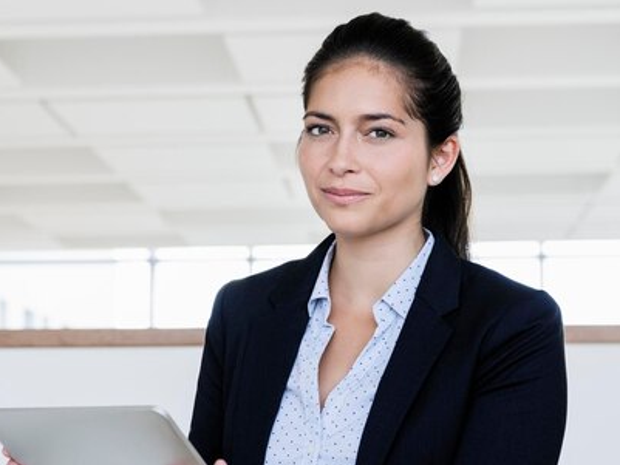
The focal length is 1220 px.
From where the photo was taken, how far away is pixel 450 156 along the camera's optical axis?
1718mm

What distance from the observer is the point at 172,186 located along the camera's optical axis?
8911mm

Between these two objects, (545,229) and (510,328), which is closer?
(510,328)

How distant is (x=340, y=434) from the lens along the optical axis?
60.9 inches

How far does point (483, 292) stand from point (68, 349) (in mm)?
1238

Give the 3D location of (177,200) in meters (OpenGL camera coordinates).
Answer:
(-1.03, 0.25, -9.44)

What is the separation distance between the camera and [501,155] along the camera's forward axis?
8.16 metres

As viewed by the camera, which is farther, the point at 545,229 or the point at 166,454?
the point at 545,229

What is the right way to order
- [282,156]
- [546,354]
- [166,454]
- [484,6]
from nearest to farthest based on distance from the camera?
[166,454] → [546,354] → [484,6] → [282,156]

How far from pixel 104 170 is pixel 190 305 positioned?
3.70m

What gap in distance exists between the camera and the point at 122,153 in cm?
789

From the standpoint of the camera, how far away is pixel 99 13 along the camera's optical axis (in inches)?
202

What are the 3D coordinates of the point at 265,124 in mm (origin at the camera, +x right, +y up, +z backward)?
(-266, 640, -7229)

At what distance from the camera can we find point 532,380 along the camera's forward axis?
1.49 metres

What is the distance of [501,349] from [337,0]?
3745mm

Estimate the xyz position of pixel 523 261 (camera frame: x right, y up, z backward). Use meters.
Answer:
(2.04, -0.28, -11.80)

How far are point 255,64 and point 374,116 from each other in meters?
4.38

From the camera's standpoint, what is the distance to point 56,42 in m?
6.06

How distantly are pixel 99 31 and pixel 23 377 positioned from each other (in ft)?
9.97

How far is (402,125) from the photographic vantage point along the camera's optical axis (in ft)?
5.32

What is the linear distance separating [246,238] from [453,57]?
221 inches

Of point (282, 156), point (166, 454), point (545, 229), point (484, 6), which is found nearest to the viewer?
point (166, 454)

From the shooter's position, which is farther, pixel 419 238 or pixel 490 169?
pixel 490 169
